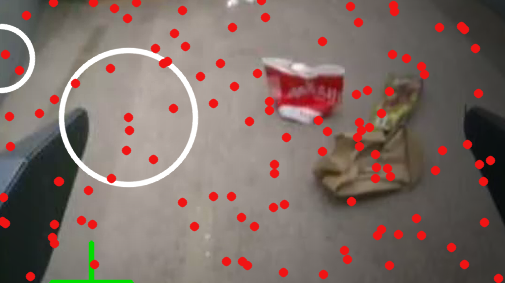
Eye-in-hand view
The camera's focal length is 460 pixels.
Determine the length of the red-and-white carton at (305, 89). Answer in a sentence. The maximum extent of the red-and-white carton at (305, 89) is roughly 14.6 cm.
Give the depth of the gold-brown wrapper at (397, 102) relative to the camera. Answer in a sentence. In this image, the depth of the gold-brown wrapper at (397, 102) is roughly 87.3 cm.
